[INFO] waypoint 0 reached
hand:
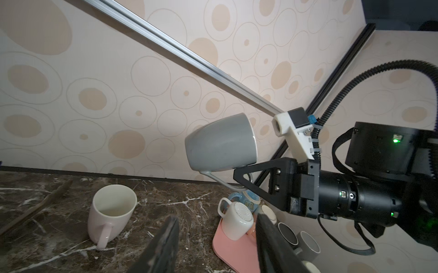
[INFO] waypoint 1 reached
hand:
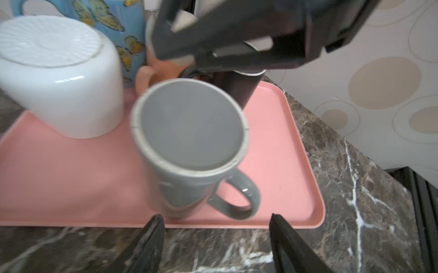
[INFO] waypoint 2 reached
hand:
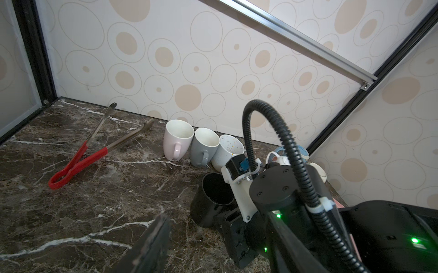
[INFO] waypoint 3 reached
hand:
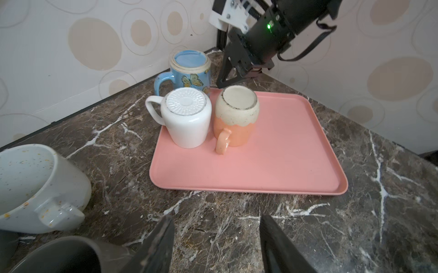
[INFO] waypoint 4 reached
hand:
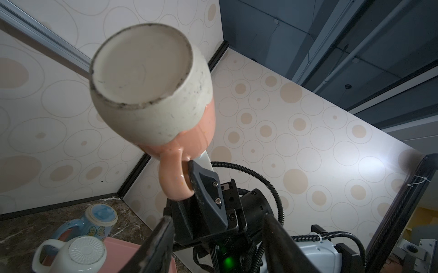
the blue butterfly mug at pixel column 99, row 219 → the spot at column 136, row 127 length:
18.0 inches
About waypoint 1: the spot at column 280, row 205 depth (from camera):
8.3 inches
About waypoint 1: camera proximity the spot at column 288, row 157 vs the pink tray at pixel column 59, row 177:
the pink tray at pixel column 59, row 177
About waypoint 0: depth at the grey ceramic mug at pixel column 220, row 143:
8.6 inches
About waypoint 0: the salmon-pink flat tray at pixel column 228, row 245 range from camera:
19.5 inches
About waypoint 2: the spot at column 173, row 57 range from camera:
20.5 inches
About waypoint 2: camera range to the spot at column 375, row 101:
27.1 inches
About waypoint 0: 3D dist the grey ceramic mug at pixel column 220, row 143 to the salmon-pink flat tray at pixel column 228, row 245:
16.8 inches
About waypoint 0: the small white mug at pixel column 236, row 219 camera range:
19.5 inches
